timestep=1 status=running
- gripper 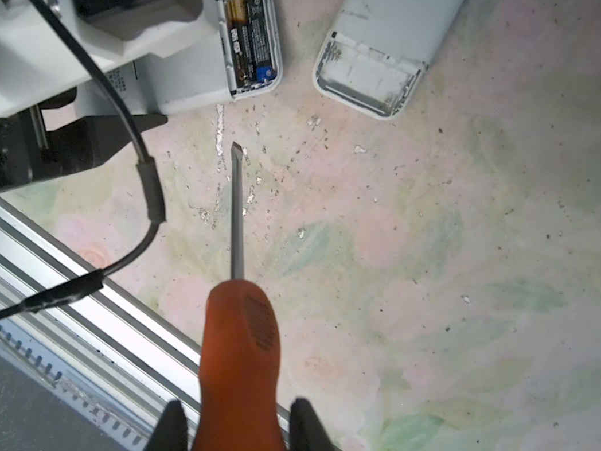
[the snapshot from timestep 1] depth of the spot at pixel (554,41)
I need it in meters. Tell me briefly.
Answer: It's 0.220 metres away.
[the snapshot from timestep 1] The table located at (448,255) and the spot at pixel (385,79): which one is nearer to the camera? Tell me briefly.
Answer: Going with the spot at pixel (385,79).
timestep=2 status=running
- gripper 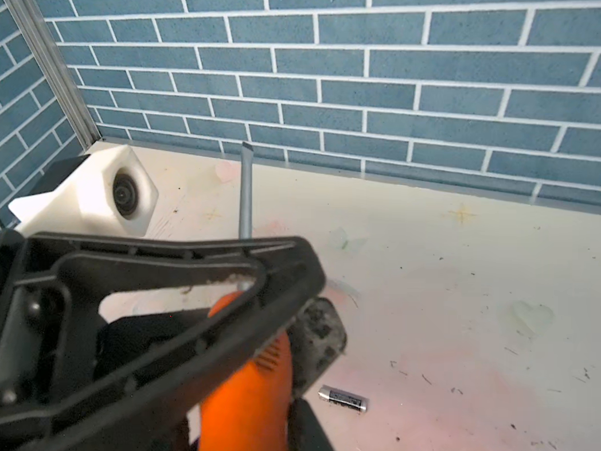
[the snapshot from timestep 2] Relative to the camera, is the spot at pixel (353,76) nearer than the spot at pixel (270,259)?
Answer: No.
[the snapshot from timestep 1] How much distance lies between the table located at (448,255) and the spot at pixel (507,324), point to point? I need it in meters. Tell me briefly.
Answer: Looks like 0.058 metres.
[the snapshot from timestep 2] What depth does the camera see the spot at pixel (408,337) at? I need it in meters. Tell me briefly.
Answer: The camera is 0.431 metres from the spot at pixel (408,337).
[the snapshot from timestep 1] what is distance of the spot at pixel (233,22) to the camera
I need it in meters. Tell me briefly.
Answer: Maybe 0.208 metres.
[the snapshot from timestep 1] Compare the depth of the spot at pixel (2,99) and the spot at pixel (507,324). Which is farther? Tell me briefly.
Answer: That's the spot at pixel (507,324).
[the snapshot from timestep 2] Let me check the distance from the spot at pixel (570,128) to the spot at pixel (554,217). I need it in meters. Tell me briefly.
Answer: Approximately 0.098 metres.
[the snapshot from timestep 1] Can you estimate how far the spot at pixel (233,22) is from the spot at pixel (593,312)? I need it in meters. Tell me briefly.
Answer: 0.267 metres
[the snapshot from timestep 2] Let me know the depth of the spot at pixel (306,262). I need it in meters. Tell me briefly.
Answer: I'd estimate 0.101 metres.
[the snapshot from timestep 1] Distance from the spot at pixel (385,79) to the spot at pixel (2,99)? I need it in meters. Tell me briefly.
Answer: Roughly 0.187 metres.
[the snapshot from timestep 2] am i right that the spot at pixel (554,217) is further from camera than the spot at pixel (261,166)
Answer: No.
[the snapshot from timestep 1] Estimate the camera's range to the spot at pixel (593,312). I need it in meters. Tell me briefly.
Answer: The spot at pixel (593,312) sits about 0.272 metres away.
